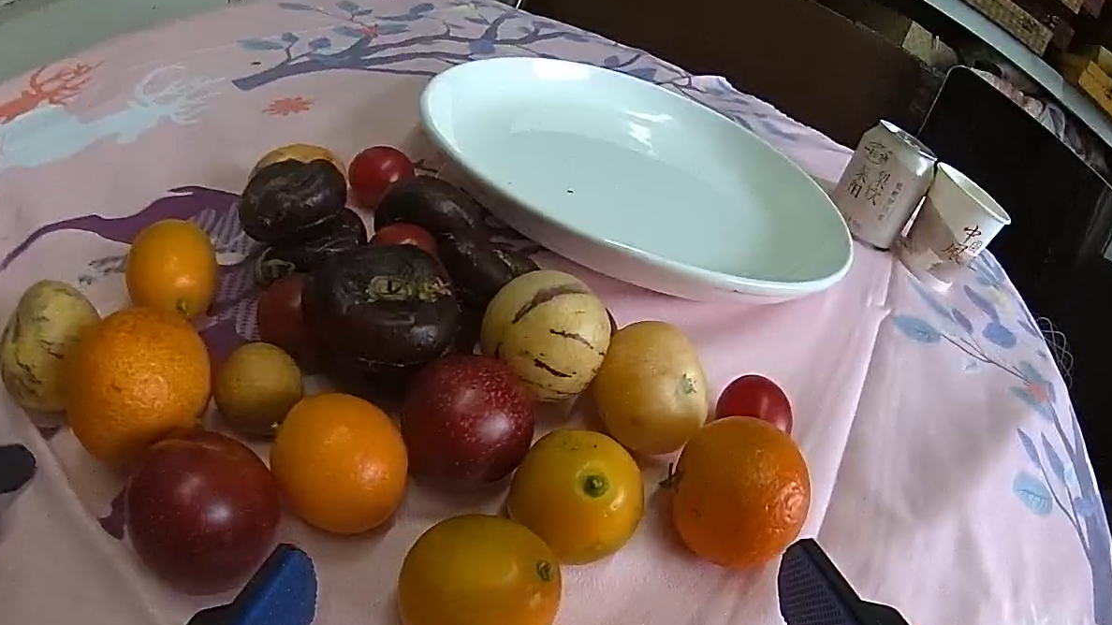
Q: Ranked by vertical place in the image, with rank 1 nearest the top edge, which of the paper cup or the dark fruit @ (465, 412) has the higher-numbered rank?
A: the dark fruit
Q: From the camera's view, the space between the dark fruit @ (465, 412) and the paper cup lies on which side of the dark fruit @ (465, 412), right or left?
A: right
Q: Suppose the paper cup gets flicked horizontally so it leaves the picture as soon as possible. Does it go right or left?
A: right
